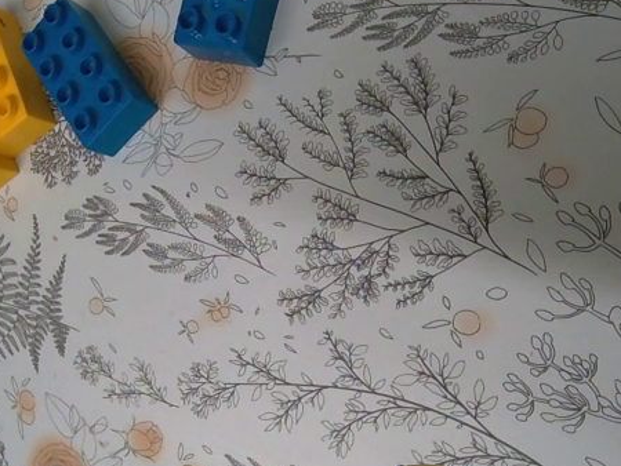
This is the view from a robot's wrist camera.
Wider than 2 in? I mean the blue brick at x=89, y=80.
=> No.
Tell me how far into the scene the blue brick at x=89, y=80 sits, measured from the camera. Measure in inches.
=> It's roughly 8.9 in from the lens.
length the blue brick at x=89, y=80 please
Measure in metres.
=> around 0.063 m
